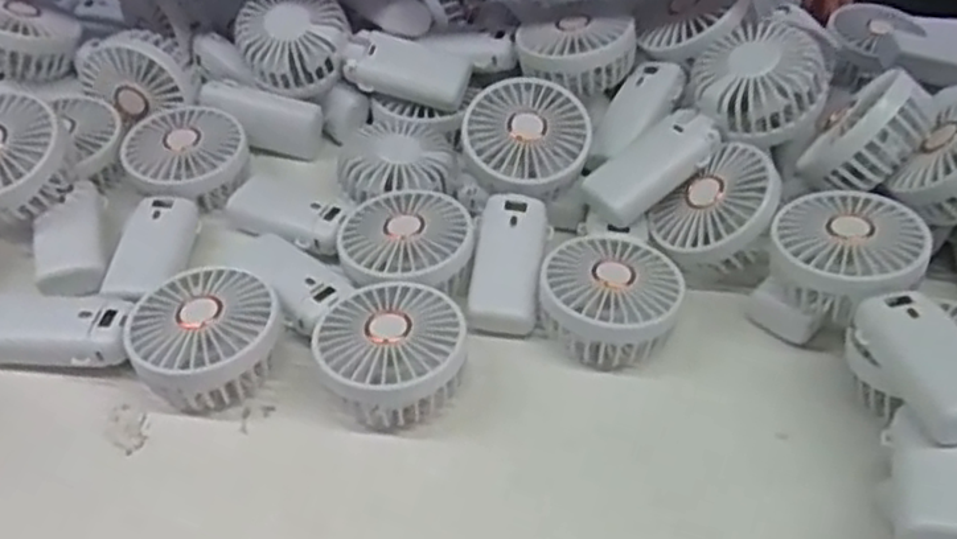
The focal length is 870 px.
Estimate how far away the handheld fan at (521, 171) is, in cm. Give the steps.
Endpoints: (552, 81), (474, 329)
True size ≈ 17.6 cm
Size in the image = √((552 − 474)² + (329 − 81)²) = 260 px
Depth = focal length × true size / size in the image = 870 × 17.6 / 260 = 58.9 cm
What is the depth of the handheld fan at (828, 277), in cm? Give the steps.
Endpoints: (746, 313), (930, 233)
True size ≈ 12.4 cm
Size in the image = √((930 − 746)² + (313 − 233)²) = 201 px
Depth = focal length × true size / size in the image = 870 × 12.4 / 201 = 53.7 cm
